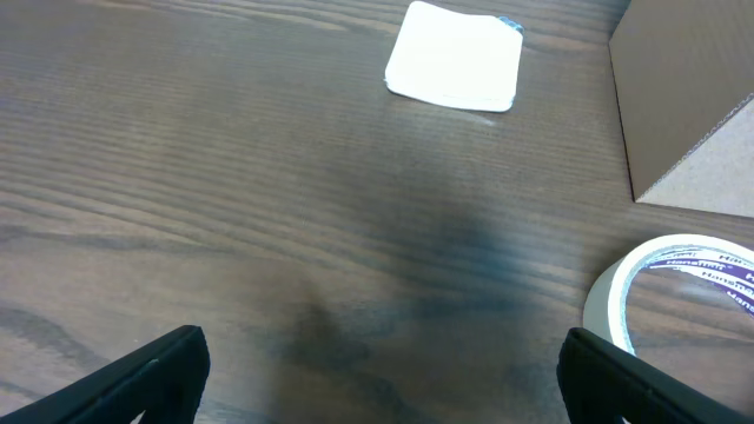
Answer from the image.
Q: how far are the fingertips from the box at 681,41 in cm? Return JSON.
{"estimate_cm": 19.8}
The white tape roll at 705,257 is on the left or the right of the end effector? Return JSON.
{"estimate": "right"}
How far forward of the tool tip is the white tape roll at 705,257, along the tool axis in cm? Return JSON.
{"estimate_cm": 7.4}
